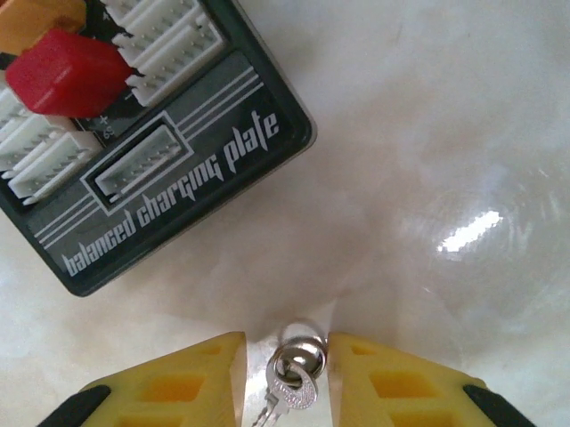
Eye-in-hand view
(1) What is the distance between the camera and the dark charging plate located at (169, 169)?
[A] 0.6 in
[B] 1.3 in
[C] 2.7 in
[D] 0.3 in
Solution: [C] 2.7 in
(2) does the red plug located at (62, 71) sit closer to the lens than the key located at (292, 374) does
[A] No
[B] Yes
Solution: [B] Yes
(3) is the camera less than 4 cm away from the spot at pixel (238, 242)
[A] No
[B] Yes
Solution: [A] No
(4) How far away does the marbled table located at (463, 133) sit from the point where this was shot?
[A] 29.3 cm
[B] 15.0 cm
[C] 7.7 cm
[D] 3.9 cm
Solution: [C] 7.7 cm
